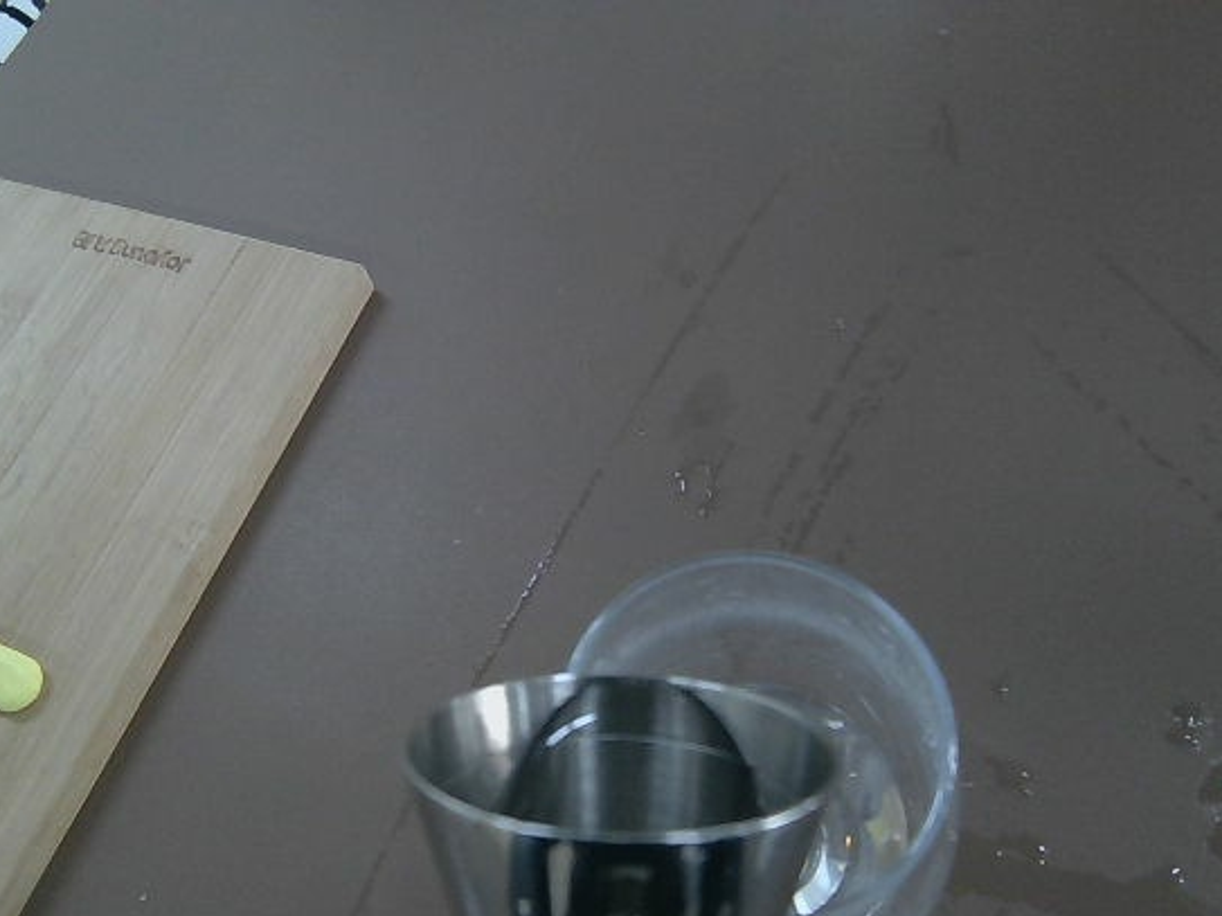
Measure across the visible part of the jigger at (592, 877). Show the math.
Actual size ≈ 5.1 cm
Edge pixels: (444, 877), (797, 877)
Apparent size = 797 − 444 = 353 px
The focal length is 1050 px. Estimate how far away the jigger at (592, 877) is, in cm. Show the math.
Distance = focal length × actual size / apparent size = 1050 × 5.1 / 353 = 15.2 cm
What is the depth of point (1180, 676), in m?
0.338
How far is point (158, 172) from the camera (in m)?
0.540
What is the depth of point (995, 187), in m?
0.431
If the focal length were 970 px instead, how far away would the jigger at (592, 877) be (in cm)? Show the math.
Distance = focal length × actual size / apparent size = 970 × 5.1 / 353 = 14.0 cm
